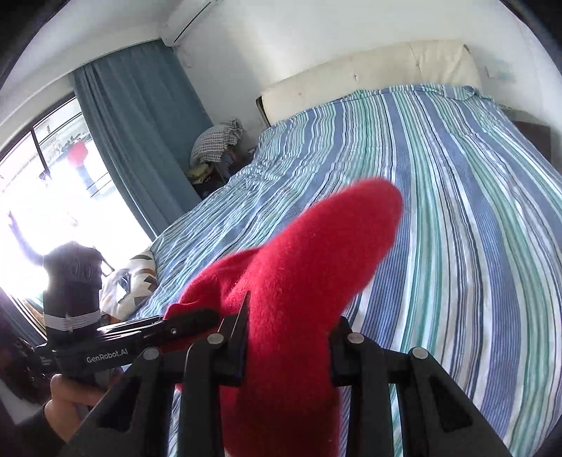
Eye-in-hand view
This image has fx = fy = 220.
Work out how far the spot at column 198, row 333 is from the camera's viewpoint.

I'd estimate 13.9cm.

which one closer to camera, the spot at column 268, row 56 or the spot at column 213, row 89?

Closer: the spot at column 268, row 56

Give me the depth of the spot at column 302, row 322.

Approximately 8.6cm.

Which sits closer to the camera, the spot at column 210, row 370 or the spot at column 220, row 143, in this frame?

Looks like the spot at column 210, row 370.

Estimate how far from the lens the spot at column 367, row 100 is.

Depth: 97.2cm.

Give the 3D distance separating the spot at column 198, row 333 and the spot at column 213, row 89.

About 243.0cm.

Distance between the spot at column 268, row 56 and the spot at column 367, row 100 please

Around 99.0cm.

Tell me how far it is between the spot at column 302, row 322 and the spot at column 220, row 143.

roughly 207.7cm

